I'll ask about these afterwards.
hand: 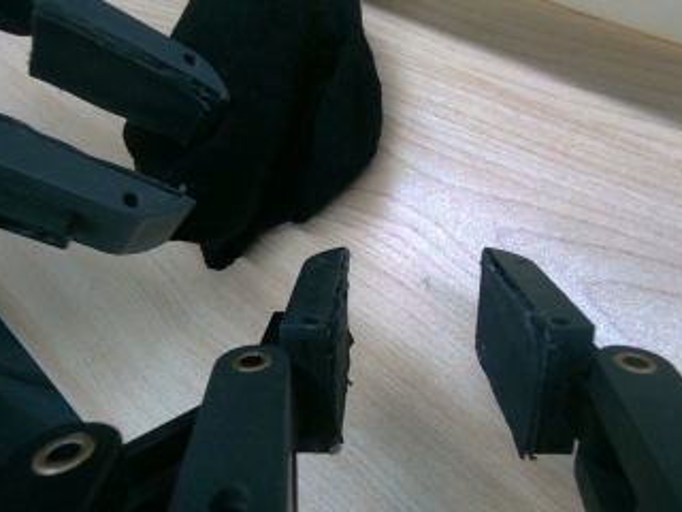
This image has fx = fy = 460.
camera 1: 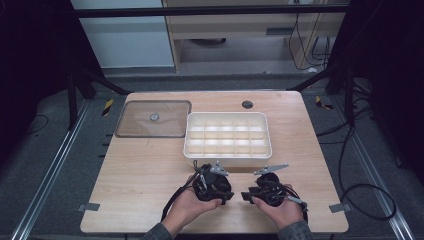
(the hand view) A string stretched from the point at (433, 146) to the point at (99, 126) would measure 156 millimeters.
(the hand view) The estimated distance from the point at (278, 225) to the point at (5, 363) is 212 millimeters.
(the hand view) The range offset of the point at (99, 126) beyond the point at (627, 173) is 90 millimeters.
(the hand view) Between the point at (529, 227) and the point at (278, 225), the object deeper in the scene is the point at (278, 225).
